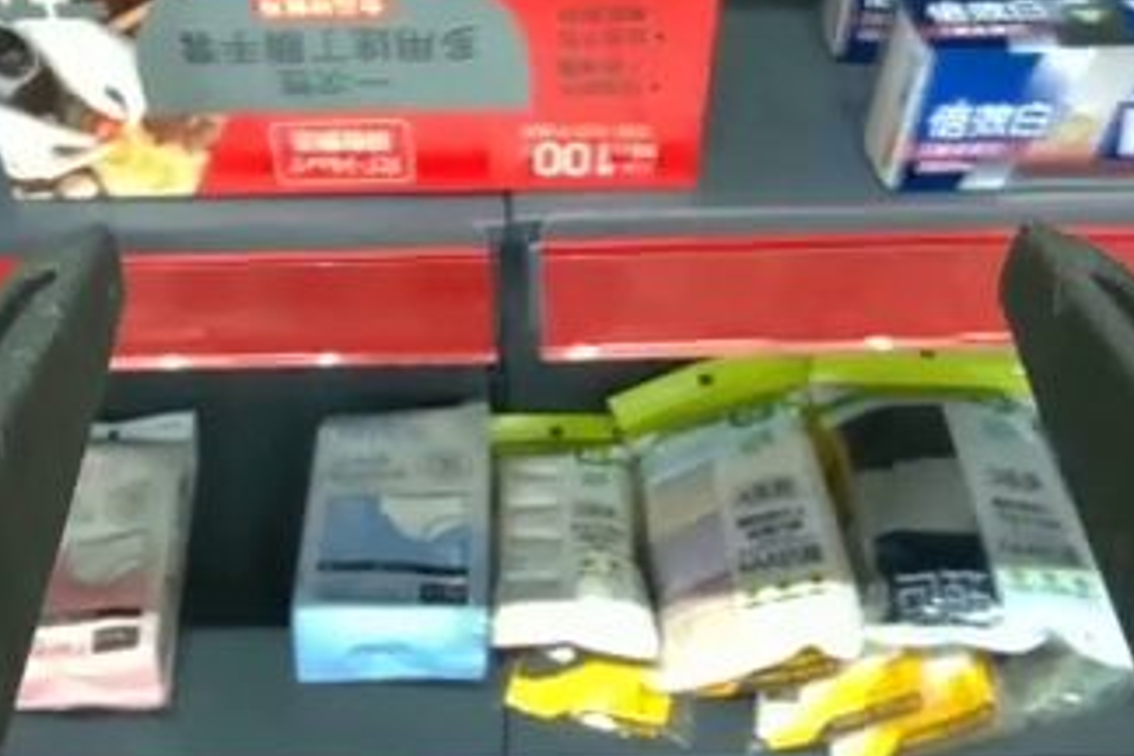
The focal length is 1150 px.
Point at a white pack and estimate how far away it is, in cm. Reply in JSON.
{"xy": [103, 652], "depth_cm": 69.0}
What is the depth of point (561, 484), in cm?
77.9
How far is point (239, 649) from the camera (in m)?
0.731
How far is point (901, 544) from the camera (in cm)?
68.5
